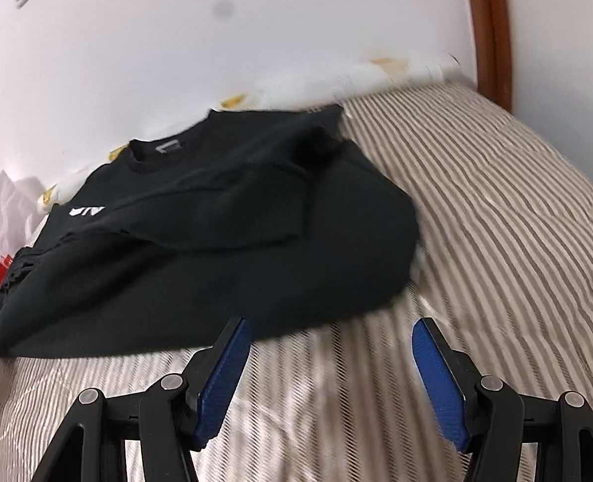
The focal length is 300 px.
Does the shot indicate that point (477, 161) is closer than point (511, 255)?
No

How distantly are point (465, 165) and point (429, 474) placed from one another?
23.9 cm

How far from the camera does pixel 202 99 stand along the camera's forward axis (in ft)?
1.517

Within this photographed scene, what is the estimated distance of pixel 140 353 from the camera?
186 mm

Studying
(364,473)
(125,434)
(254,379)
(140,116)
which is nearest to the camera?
(125,434)

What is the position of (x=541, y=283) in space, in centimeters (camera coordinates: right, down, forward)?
(14.3, 2.5, 13.7)

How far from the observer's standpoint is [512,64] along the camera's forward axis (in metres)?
0.335

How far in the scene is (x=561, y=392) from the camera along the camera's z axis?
92mm

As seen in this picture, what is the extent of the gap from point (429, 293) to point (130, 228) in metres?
0.205

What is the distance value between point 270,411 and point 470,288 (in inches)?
5.09

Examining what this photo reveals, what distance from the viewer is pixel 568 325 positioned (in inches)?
4.46

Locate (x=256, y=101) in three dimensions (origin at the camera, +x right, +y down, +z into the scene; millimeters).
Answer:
(-65, -210, 428)

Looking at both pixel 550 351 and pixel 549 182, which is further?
pixel 549 182

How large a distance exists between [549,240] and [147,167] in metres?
0.482

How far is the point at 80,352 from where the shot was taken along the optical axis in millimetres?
197

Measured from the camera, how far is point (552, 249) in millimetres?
149

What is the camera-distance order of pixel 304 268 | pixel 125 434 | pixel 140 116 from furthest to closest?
pixel 140 116, pixel 304 268, pixel 125 434

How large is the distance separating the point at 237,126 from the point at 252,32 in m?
0.167

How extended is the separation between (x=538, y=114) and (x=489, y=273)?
363 mm

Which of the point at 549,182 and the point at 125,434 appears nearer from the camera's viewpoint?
the point at 125,434

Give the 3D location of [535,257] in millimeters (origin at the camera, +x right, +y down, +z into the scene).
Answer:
(150, 10, 151)

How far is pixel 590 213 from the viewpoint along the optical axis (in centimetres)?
15.2

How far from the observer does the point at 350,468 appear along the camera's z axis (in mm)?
108
